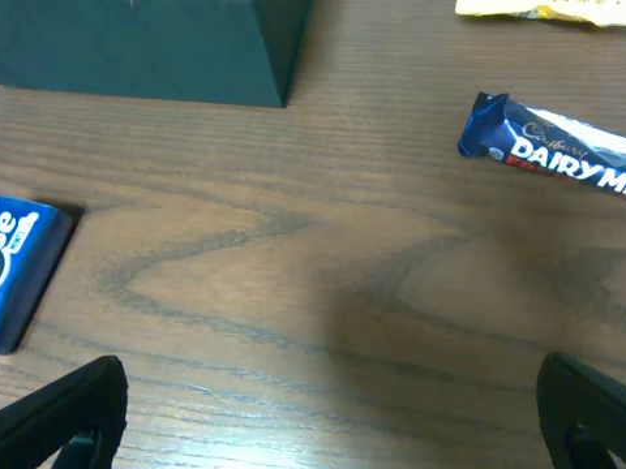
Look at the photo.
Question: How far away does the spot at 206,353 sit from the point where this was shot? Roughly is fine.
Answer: 206 mm

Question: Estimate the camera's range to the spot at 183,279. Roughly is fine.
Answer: 222 mm

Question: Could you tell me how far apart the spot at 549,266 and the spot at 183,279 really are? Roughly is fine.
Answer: 184 mm

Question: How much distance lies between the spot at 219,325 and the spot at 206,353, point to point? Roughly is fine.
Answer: 15 mm

